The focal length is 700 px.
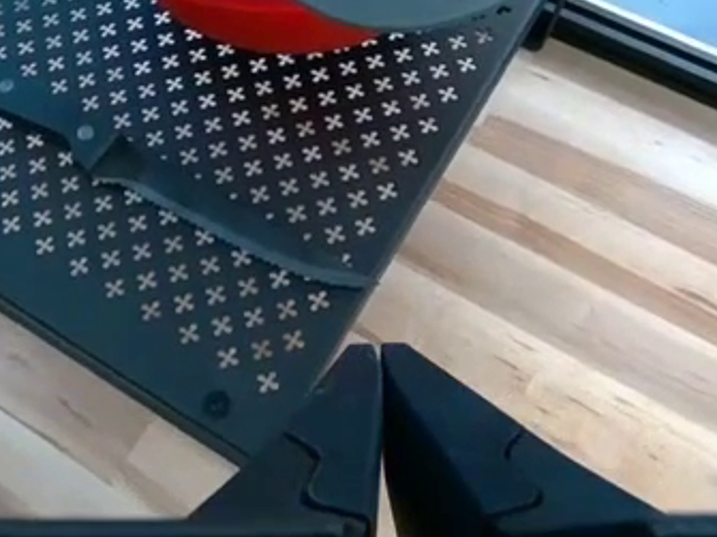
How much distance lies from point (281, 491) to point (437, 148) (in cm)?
21.0

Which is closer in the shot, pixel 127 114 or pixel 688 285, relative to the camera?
pixel 127 114

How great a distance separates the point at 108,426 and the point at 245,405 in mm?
164

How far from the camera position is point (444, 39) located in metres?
0.28

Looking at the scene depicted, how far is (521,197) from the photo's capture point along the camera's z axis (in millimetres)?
406

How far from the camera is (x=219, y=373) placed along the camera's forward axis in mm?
228

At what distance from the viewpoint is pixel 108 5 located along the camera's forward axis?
0.28 metres

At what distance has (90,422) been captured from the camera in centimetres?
35.5

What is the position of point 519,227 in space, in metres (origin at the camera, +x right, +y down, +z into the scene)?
(0.090, -0.023, 0.399)

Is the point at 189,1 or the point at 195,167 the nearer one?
the point at 189,1

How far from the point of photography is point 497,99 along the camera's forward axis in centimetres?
42.9

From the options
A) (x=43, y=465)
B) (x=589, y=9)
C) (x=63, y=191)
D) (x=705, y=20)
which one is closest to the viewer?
(x=63, y=191)

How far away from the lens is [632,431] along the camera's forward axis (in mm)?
360

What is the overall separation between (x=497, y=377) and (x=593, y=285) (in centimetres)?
7.6

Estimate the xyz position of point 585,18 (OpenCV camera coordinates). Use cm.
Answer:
(14.0, -15.5, 43.2)

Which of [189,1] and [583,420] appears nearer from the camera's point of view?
[189,1]

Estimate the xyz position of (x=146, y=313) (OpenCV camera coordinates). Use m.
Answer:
(-0.073, 0.015, 0.235)

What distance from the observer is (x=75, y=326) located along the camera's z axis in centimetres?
23.3

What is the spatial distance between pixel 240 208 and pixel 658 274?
25.3 centimetres

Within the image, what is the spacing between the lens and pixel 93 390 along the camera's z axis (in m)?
0.36

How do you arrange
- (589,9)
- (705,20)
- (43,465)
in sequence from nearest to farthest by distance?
(43,465) → (589,9) → (705,20)

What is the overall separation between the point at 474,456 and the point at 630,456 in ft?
1.05

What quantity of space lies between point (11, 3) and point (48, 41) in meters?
0.03
